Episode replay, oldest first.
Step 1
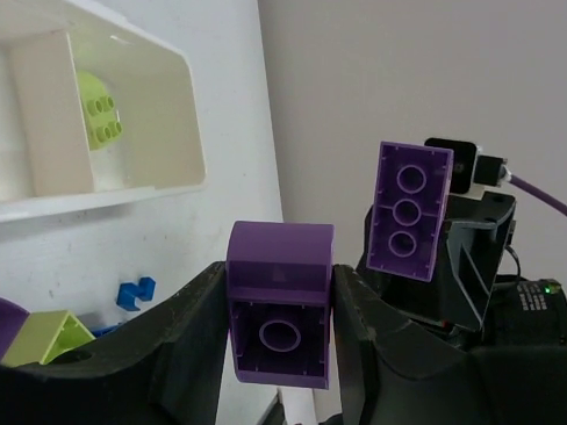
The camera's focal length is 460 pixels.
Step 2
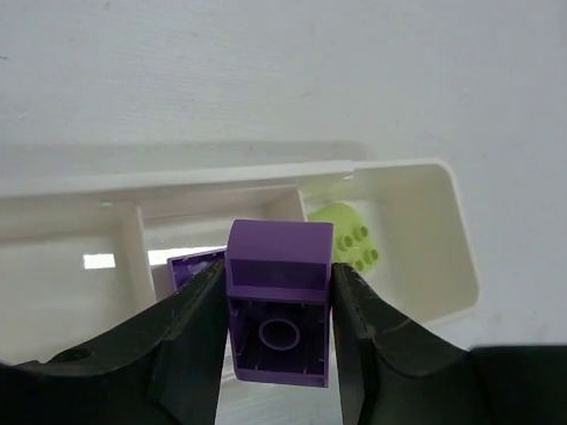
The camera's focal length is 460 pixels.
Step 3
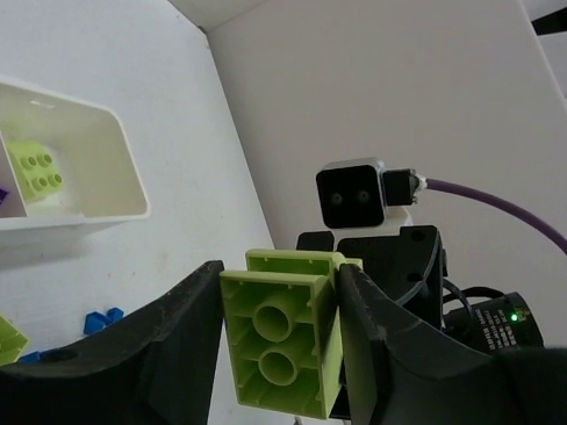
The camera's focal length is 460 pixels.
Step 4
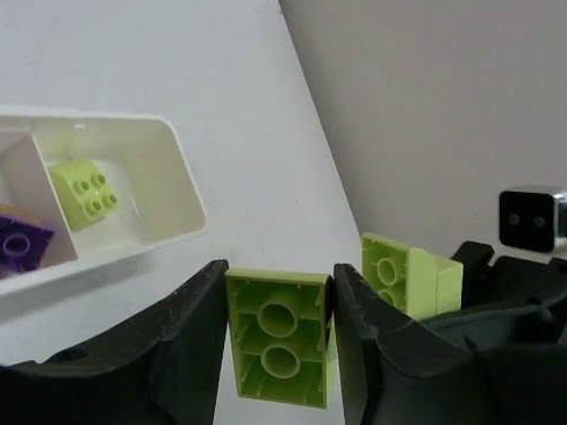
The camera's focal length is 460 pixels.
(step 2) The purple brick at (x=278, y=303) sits 145 mm from the camera.
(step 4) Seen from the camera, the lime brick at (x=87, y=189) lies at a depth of 320 mm.
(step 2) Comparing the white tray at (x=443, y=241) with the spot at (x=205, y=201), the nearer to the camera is the spot at (x=205, y=201).
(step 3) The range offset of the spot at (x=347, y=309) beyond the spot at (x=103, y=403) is 67 mm.
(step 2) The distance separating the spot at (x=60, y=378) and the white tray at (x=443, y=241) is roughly 279 mm.
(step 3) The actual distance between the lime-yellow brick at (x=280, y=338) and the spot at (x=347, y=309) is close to 23 mm.
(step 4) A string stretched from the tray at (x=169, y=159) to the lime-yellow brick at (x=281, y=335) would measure 256 mm.
